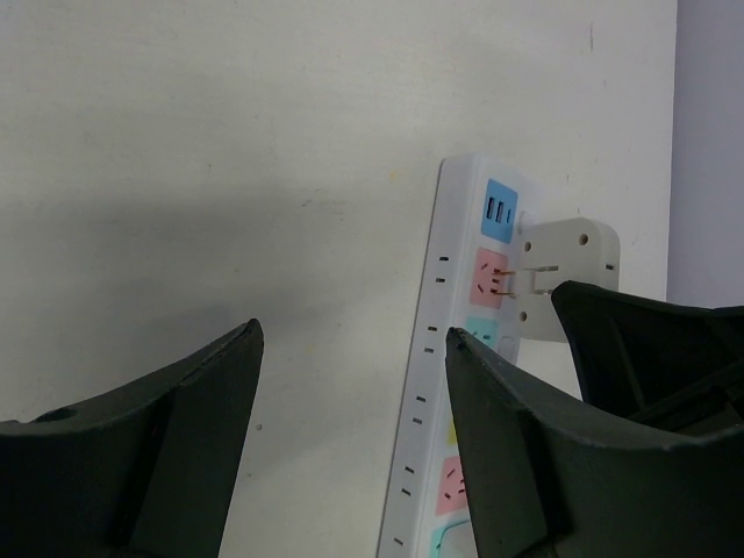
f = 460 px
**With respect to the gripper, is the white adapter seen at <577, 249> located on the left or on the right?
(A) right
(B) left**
A

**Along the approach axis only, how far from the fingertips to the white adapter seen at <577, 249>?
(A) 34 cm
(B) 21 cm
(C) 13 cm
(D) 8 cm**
D

